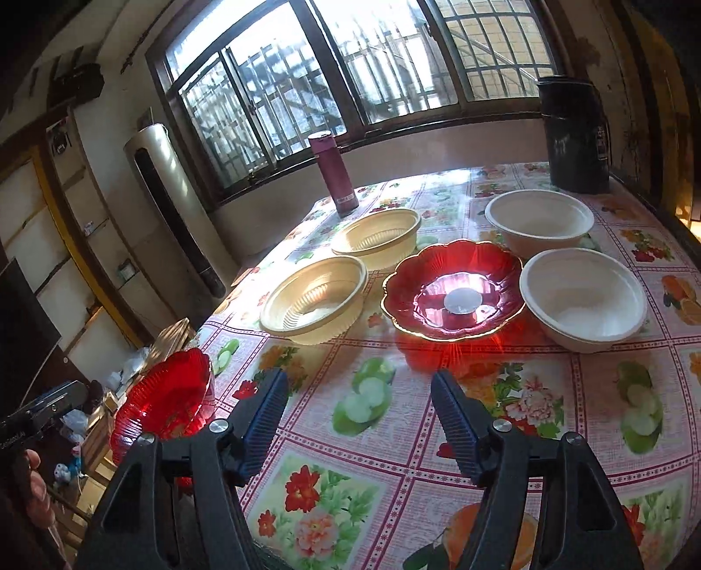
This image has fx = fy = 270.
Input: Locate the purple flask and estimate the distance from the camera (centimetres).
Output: (333,175), 63.8 cm
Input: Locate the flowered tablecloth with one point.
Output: (394,438)
